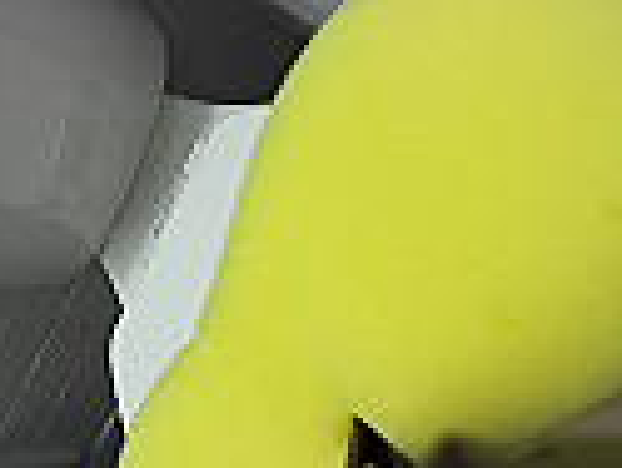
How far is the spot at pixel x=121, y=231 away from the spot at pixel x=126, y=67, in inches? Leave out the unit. 6.9
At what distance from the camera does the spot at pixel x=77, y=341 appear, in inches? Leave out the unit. 31.6
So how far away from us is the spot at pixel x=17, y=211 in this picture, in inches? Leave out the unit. 16.7
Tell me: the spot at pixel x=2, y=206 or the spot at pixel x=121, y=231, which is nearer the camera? spot at pixel x=2, y=206
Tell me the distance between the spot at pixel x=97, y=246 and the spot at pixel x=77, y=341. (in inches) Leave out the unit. 16.0
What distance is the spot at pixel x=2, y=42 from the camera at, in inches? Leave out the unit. 14.2
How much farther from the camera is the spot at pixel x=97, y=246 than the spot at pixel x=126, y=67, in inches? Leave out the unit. 2.7
